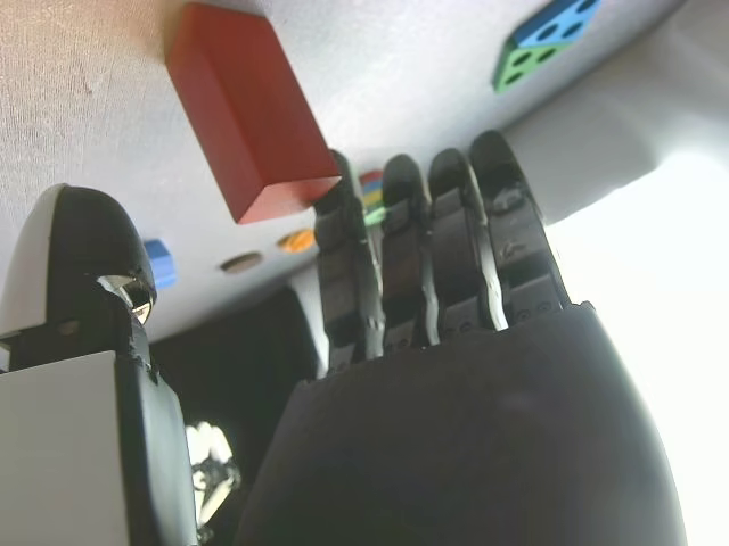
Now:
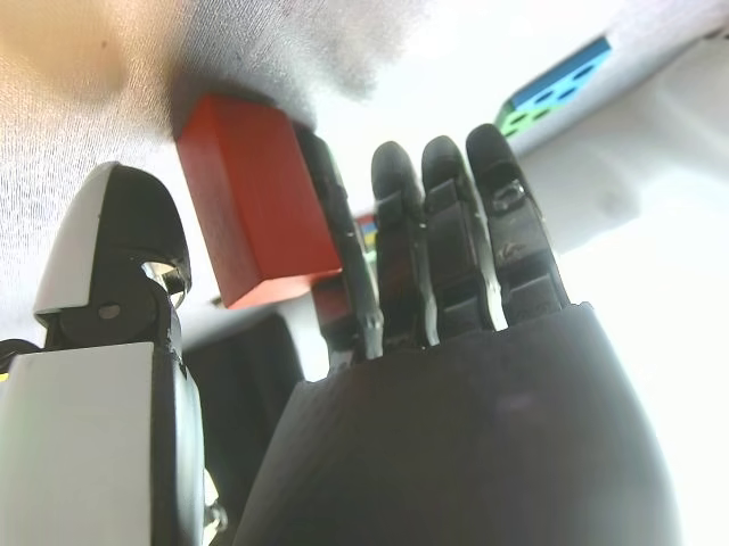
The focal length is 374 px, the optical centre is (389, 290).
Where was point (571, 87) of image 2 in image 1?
[576, 21]
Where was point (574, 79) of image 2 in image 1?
[578, 11]
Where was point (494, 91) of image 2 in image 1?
[495, 24]
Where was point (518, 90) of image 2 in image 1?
[518, 24]
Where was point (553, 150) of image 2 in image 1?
[563, 104]
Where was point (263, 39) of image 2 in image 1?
out of view
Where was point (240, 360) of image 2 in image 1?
[254, 332]
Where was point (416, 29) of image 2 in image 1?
out of view
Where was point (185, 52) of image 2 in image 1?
out of view
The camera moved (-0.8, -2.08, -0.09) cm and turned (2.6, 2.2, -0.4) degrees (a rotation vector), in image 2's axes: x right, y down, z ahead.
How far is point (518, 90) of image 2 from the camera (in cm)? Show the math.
Match in image 1: (518, 24)
Lens distortion: small
Without the rotation = (518, 24) rotated by (-2.6, -2.2, 0.4) degrees = (500, 53)
Shift in y = 53 - 90 = -37 px
Pixels from centre = 53 - 290 = -237 px
Depth = (focal length × move down - pixels from centre × move ahead) / shift = (374 × (-2.08) - (-237) × (-0.09)) / (-37) = (-777.92 - 21.33) / (-37) = -799.25 / (-37) = 21.6 cm
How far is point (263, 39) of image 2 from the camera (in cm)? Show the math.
Match in image 1: out of view, so can't triangulate
Depth ≈ 9.8 cm
